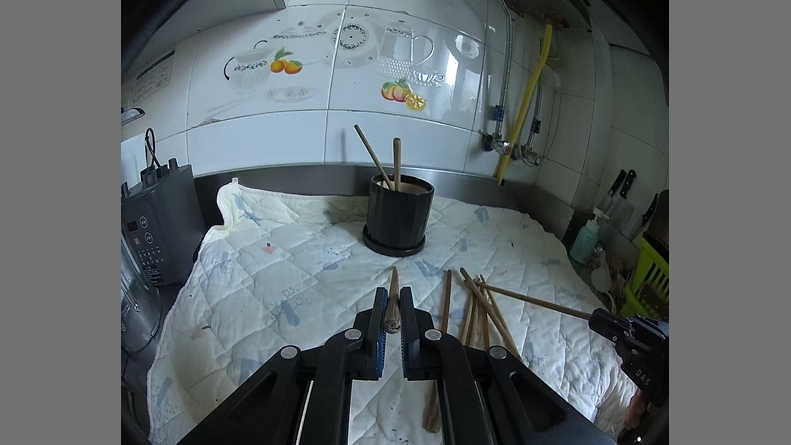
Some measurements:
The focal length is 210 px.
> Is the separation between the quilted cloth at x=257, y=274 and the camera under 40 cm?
Yes
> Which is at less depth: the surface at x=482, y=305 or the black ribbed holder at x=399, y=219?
surface at x=482, y=305
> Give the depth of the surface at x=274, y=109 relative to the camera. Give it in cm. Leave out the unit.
29.7
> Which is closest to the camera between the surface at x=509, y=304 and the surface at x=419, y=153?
surface at x=509, y=304
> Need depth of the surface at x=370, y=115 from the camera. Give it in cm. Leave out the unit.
36.6
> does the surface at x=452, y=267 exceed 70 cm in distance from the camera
No
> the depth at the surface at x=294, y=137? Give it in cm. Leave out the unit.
34.3
